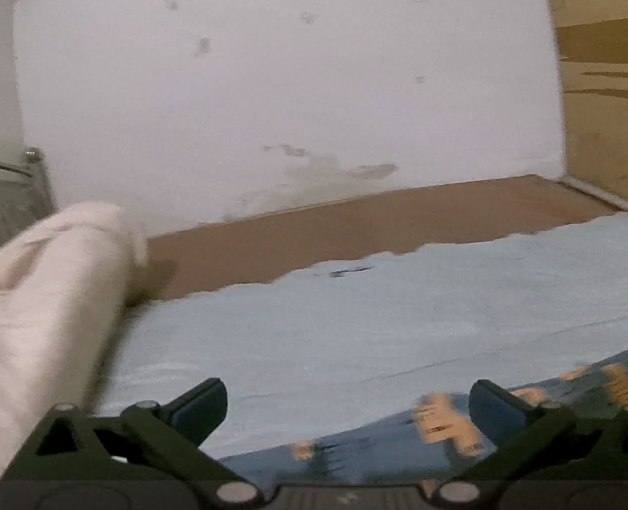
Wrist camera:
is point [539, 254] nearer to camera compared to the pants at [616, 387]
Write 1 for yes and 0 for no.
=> 0
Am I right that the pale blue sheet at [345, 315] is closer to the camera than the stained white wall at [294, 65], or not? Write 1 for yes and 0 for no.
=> 1
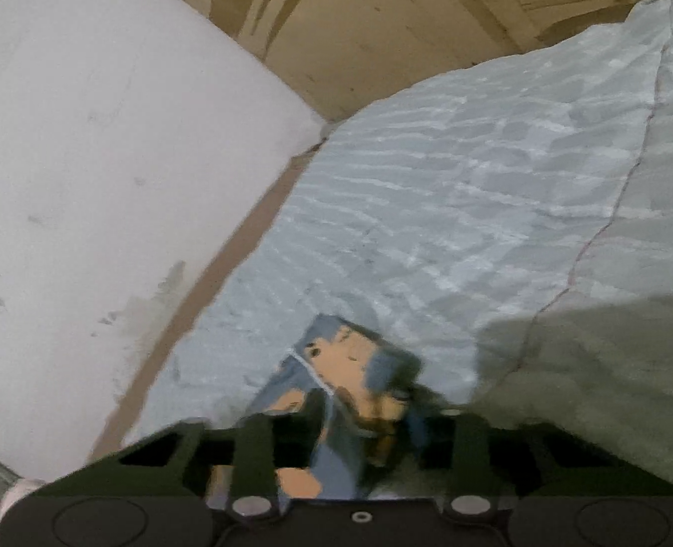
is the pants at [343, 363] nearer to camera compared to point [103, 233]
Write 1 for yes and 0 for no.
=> 1
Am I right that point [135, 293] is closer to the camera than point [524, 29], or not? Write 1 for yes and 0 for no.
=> 0
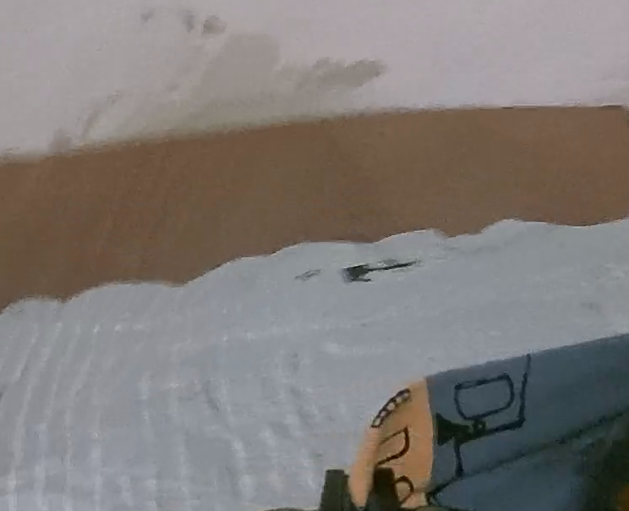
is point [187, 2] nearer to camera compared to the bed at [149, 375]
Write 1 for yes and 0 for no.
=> 0
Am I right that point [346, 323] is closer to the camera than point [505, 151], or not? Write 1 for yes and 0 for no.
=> 1
